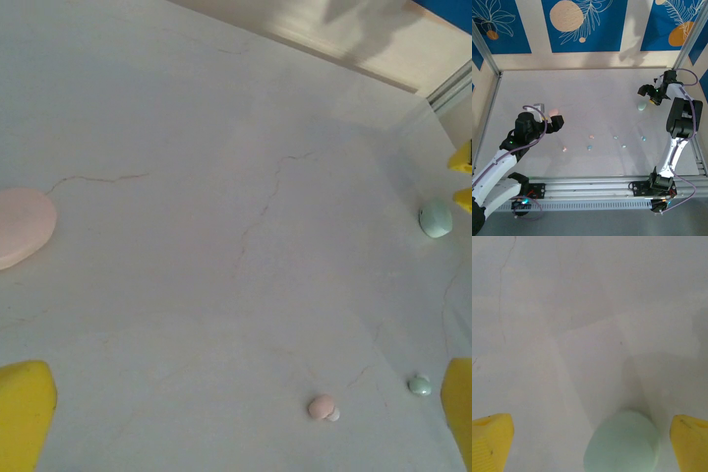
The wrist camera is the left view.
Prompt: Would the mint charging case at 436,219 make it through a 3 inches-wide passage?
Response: Yes

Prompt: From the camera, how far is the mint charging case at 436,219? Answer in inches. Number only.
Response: 20.4

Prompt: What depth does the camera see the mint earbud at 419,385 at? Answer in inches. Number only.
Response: 14.5

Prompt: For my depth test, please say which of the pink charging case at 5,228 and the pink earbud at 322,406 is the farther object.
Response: pink earbud

